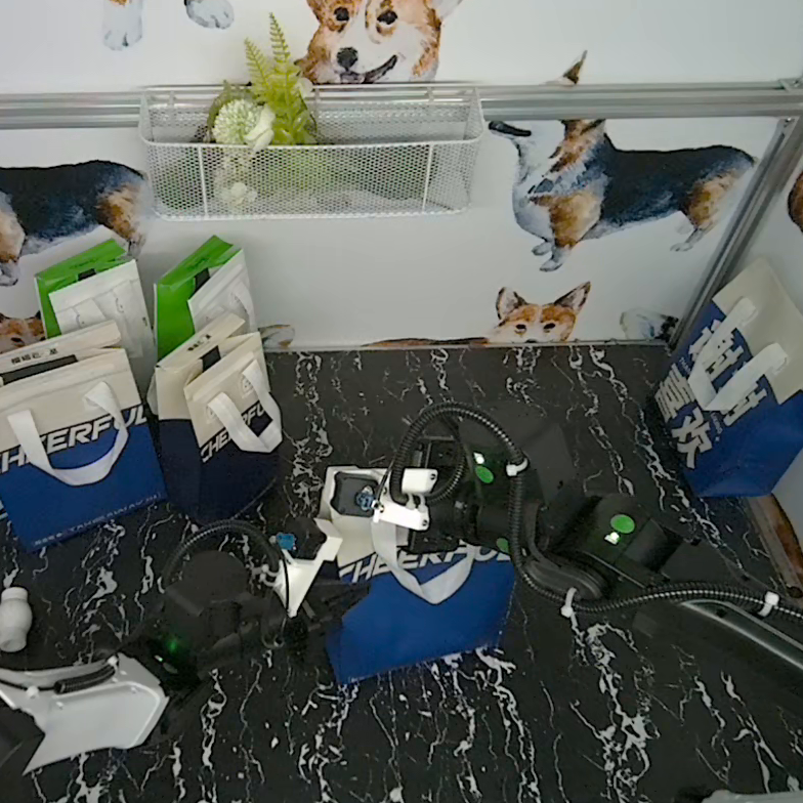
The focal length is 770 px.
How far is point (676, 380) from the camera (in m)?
1.09
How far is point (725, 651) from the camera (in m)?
0.49
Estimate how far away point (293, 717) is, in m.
0.87
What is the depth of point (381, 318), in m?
1.25
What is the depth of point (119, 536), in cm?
102.6
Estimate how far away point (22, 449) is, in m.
0.88
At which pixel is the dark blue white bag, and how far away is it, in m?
(219, 438), 0.901 m
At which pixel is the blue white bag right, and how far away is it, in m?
(736, 374), 0.965 m
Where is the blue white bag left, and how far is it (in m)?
(59, 429), 0.904 m
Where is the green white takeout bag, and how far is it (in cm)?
(97, 290), 96.6 cm
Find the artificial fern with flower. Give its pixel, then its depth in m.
(244, 128), 0.843 m
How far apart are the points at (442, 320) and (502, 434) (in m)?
0.76
